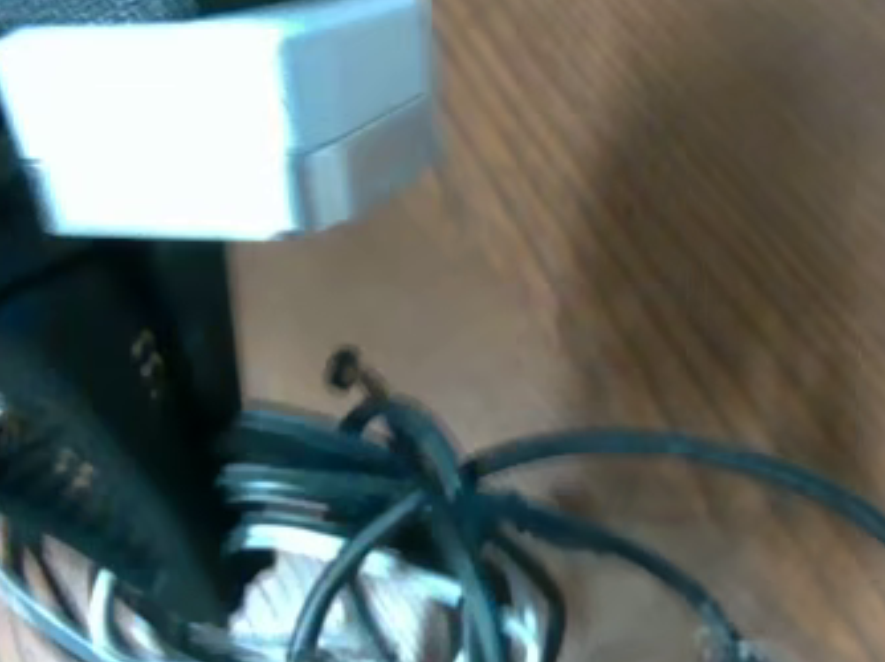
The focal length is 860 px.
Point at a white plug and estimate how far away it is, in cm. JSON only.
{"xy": [237, 125], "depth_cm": 9.6}
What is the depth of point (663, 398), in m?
0.328
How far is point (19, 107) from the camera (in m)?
0.103
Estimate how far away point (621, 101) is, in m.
0.367
